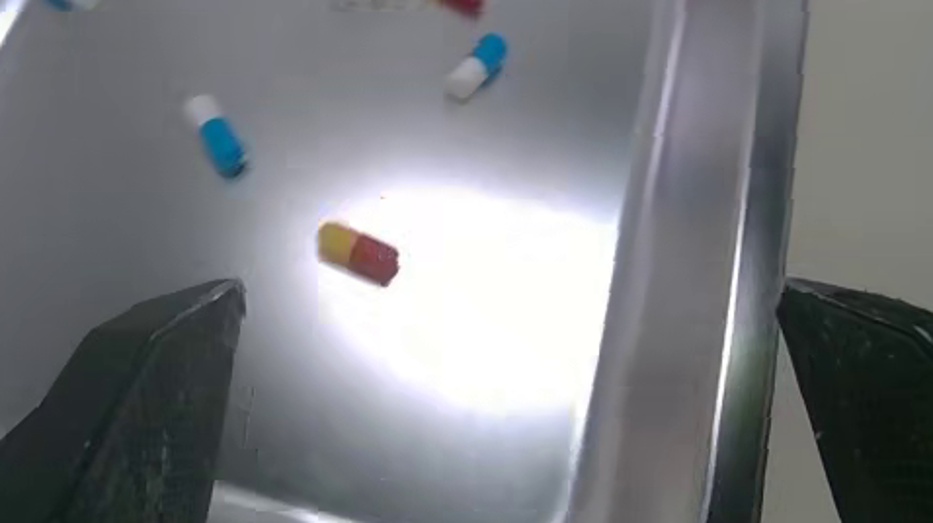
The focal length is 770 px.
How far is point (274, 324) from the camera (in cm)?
16.7
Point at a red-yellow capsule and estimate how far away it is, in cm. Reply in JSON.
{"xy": [346, 248], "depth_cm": 17.4}
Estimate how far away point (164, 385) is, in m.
0.073
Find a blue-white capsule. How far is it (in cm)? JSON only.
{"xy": [219, 141], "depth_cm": 18.1}
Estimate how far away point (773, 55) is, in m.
0.173
